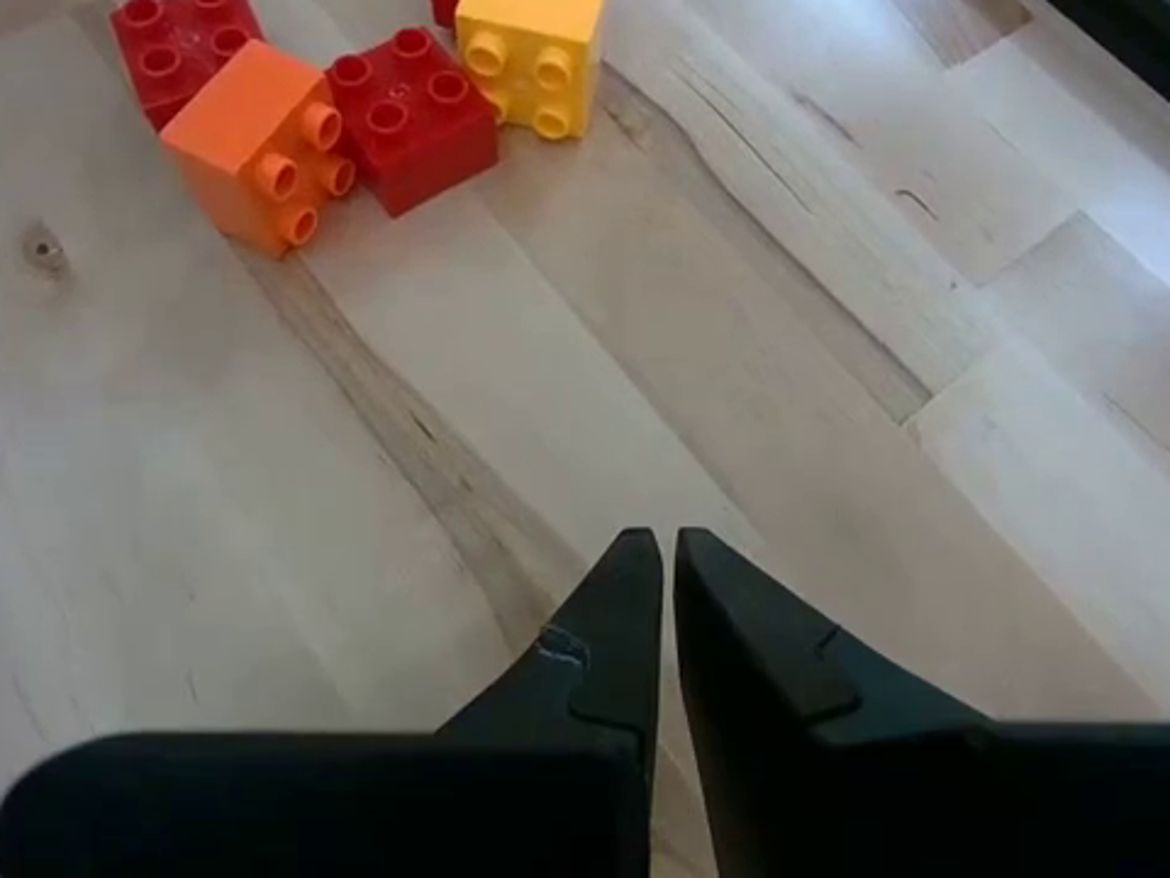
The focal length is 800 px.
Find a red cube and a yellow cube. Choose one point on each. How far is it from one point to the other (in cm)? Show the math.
Red cube: pixel (422, 142), depth ≈ 18.0 cm
Yellow cube: pixel (525, 37), depth ≈ 18.0 cm
Gap in the image plane ≈ 3.3 cm
Depth gap = 18.0 - 18.0 = 0.0 cm
Total distance = √(gap in the image plane² + depth gap²) = √(3.3² + 0.0²) = 3.3 cm
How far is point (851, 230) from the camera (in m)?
0.204
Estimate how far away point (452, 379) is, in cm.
18.1
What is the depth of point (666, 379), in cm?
18.5
